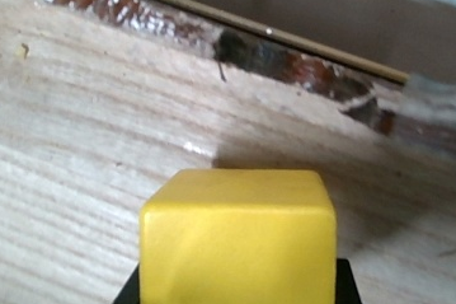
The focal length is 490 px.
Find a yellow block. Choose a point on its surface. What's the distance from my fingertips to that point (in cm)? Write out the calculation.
Where the fingertips would meet: pixel (247, 285), depth ≈ 16.4 cm
Yellow block: pixel (239, 269), depth ≈ 12.6 cm
Forward = object depth − fingertip depth = 12.6 − 16.4 = -3.8 cm
Right of the fingertips ≈ 0.0 cm
Down from the fingertips ≈ -1.8 cm
Distance = √(forward² + right² + down²) = √((-3.8)² + 0.0² + (-1.8)²) = 4.2 cm
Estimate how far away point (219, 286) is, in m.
0.126
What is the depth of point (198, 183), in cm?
15.2
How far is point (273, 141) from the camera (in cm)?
18.9
